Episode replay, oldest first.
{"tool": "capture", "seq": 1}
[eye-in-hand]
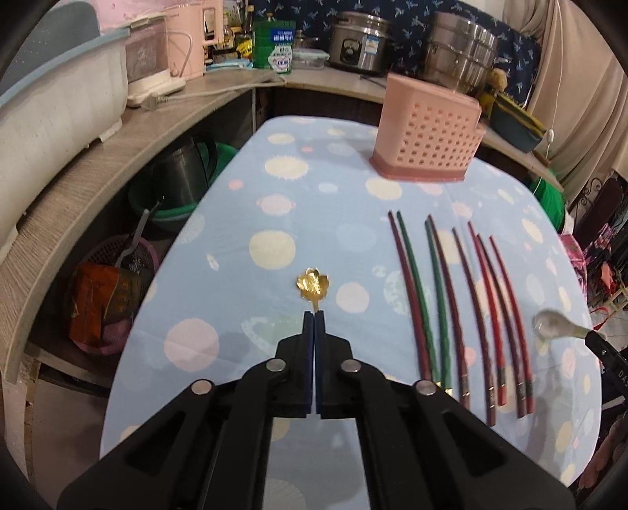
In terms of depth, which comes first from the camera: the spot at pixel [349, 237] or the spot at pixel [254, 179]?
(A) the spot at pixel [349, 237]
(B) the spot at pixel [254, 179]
(A) the spot at pixel [349, 237]
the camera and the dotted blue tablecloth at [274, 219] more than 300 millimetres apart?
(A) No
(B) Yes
(A) No
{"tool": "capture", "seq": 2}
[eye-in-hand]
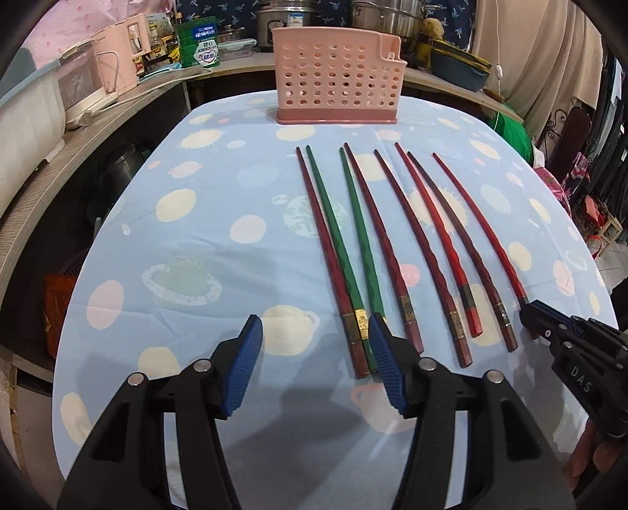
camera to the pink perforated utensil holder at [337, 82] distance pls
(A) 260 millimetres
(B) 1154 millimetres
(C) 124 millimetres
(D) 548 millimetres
(A) 260 millimetres
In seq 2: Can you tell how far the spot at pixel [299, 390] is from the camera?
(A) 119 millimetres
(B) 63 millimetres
(A) 119 millimetres
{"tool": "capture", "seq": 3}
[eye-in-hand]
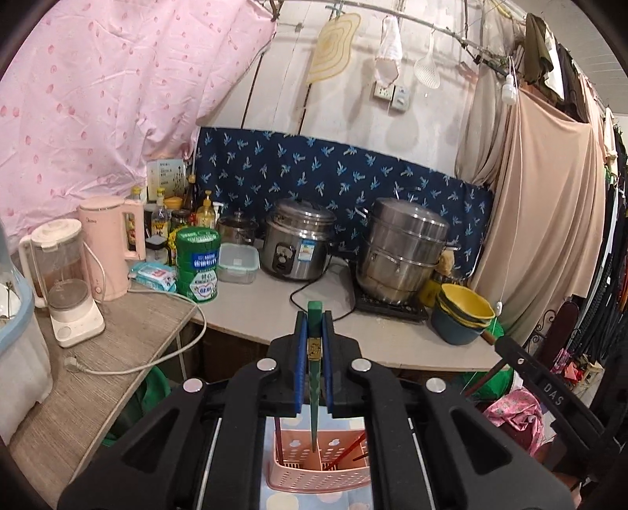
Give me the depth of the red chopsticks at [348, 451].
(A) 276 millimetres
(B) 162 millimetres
(A) 276 millimetres
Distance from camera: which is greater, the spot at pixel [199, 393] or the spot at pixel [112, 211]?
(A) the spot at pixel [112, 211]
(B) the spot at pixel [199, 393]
(A) the spot at pixel [112, 211]
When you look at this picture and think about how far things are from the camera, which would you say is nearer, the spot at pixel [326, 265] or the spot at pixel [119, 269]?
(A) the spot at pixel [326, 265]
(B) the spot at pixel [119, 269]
(B) the spot at pixel [119, 269]
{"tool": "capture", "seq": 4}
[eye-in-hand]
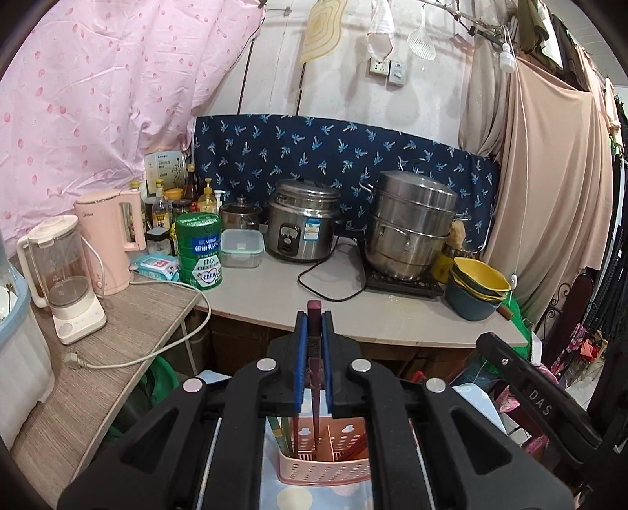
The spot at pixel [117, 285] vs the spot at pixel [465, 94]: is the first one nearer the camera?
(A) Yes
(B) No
(A) Yes
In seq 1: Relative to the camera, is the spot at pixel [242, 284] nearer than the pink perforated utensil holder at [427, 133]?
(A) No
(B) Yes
(B) Yes
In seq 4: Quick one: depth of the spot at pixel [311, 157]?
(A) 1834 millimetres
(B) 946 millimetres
(B) 946 millimetres
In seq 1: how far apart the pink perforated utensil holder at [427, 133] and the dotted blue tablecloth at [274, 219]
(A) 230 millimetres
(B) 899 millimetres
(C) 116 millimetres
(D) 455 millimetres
(A) 230 millimetres
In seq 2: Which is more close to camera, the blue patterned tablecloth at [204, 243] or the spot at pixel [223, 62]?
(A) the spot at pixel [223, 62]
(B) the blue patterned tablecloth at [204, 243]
(B) the blue patterned tablecloth at [204, 243]
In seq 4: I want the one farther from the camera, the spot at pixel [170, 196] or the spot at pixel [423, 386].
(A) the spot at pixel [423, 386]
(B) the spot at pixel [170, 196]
(B) the spot at pixel [170, 196]
